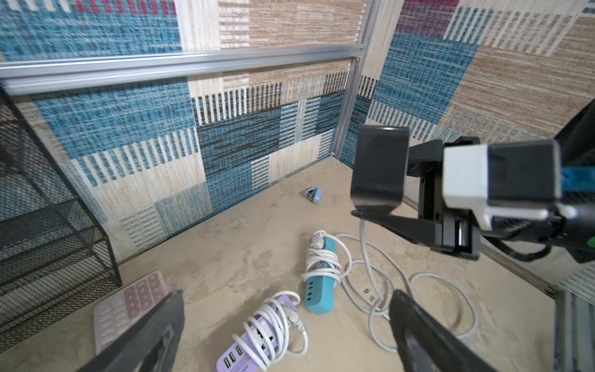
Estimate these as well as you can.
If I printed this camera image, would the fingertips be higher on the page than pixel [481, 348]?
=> Yes.
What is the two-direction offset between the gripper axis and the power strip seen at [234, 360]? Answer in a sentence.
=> Move the gripper 3.1 inches left and 10.9 inches down.
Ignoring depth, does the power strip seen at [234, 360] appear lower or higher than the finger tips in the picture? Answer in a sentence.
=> The power strip seen at [234, 360] is lower in the picture.
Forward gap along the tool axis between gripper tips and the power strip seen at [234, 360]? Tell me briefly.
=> 4.0 inches.
